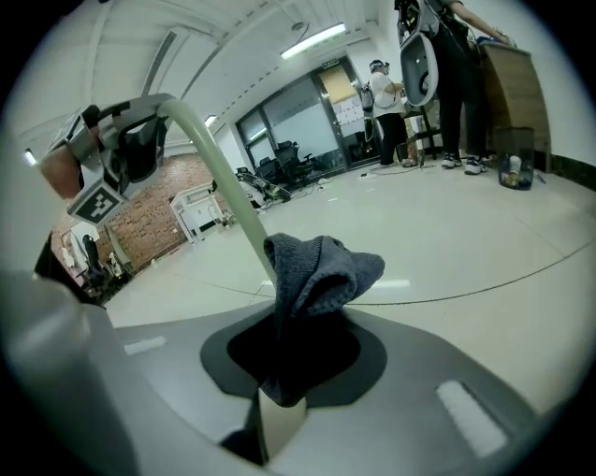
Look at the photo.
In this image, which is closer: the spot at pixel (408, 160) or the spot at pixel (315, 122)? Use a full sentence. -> Looking at the spot at pixel (408, 160) and the spot at pixel (315, 122), the camera sits closer to the spot at pixel (408, 160).
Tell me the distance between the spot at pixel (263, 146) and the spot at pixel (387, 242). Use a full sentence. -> The spot at pixel (263, 146) and the spot at pixel (387, 242) are 425 cm apart.
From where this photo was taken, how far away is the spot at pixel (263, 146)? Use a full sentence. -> The spot at pixel (263, 146) sits 349 cm from the camera.
